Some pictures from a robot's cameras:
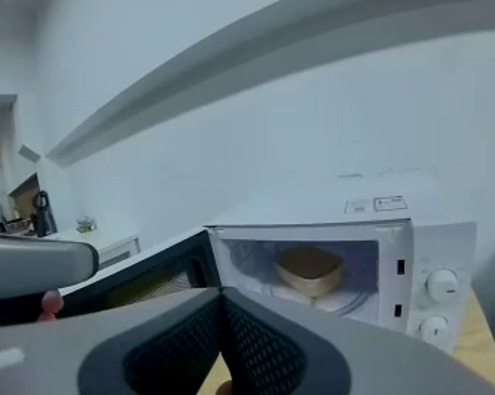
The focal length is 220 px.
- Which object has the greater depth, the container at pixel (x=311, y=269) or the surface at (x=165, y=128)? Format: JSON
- {"estimate": "surface at (x=165, y=128)"}
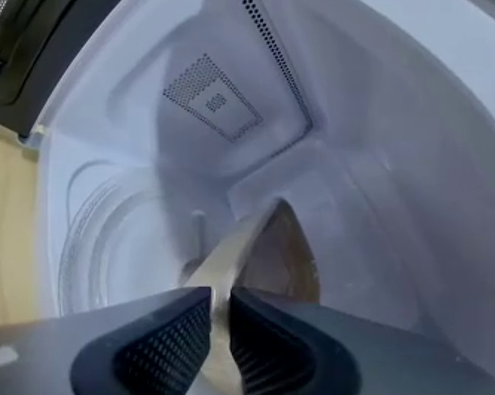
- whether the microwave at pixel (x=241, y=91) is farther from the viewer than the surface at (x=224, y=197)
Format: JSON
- {"estimate": false}
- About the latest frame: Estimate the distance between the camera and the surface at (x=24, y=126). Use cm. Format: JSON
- {"estimate_cm": 12.9}
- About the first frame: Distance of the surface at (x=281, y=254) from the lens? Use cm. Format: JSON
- {"estimate_cm": 58.3}
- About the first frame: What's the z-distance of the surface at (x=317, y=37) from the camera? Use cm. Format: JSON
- {"estimate_cm": 59.2}
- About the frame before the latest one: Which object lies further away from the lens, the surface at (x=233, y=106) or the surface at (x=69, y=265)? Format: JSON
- {"estimate": "surface at (x=233, y=106)"}
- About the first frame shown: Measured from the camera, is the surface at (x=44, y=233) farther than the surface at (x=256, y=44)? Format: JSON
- {"estimate": true}
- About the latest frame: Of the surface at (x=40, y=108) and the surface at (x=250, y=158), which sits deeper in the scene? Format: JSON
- {"estimate": "surface at (x=250, y=158)"}
